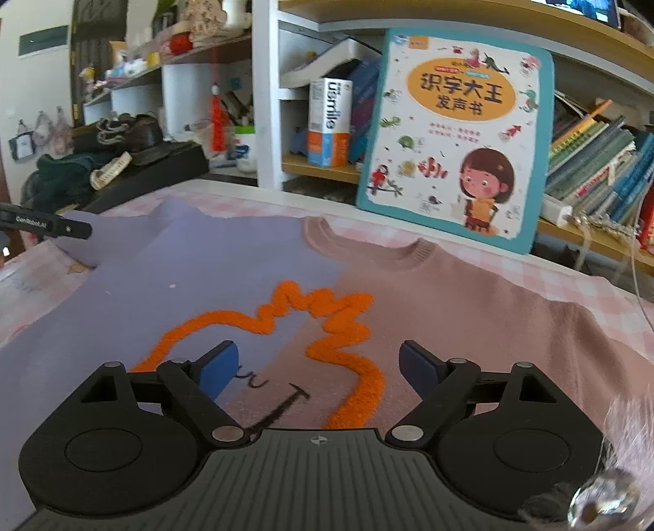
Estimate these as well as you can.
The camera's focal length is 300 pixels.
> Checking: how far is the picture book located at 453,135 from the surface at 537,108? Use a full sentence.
The segment joining the picture book located at 453,135 and the surface at 537,108 has a length of 12.5 cm.
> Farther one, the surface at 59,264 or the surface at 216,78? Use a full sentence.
Comparing how far the surface at 59,264 and the surface at 216,78 are from the camera, the farther is the surface at 216,78.
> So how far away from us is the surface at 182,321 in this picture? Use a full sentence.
The surface at 182,321 appears at a camera distance of 20.4 cm.
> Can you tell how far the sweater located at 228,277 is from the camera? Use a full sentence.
Judging by eye, the sweater located at 228,277 is 25.2 cm from the camera.
